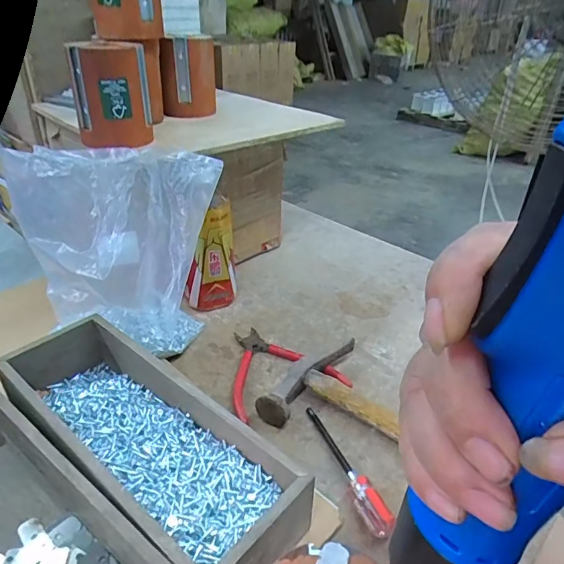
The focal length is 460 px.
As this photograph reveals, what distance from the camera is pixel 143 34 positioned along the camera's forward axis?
21.27 inches

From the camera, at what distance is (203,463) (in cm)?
35.9

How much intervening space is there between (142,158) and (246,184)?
8.18 inches

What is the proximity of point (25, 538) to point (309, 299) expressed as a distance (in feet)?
1.354

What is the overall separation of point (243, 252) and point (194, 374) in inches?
10.04

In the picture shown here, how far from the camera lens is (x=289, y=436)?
436 mm

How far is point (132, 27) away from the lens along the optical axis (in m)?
0.533

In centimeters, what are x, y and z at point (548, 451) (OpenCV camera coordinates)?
(6.2, 4.0, 10.8)

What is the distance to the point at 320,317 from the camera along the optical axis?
598mm

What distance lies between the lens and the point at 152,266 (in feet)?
1.645

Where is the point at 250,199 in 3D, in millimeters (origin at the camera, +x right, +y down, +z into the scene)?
(-46, -119, 668)

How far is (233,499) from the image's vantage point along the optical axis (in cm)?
33.0

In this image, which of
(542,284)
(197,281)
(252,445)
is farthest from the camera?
(197,281)

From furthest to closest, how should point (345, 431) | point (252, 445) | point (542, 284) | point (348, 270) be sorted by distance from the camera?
point (348, 270)
point (345, 431)
point (252, 445)
point (542, 284)

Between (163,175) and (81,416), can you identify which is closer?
(81,416)

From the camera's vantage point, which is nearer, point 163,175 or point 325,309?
point 163,175

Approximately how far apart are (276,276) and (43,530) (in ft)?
1.386

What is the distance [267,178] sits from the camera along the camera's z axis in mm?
672

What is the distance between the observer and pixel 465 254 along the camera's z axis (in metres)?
0.122

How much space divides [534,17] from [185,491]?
1.042 metres

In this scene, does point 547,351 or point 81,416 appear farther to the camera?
point 81,416

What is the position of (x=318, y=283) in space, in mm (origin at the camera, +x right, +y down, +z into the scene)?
(53, 1, 680)

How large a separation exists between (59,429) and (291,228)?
53.9cm
